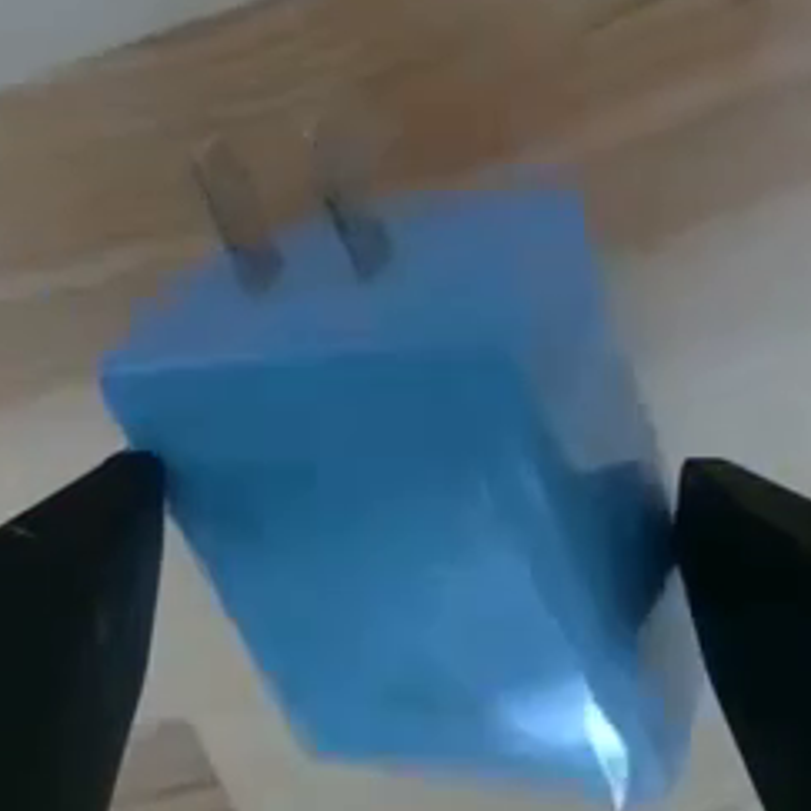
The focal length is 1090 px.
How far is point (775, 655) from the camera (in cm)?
8.6
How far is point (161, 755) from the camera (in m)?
0.154
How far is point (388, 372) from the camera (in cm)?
9.4
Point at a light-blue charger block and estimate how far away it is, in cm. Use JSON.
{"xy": [395, 425], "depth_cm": 9.6}
